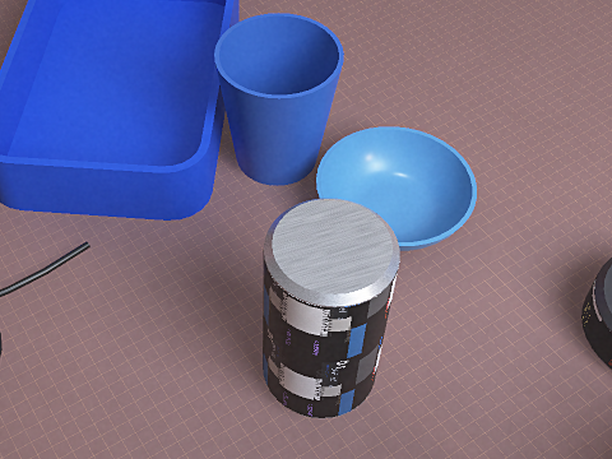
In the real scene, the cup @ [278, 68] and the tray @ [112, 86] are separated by 14 cm, point to point.
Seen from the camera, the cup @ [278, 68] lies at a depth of 61 cm.
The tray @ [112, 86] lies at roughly 67 cm from the camera.
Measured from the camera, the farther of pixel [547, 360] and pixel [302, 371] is pixel [547, 360].
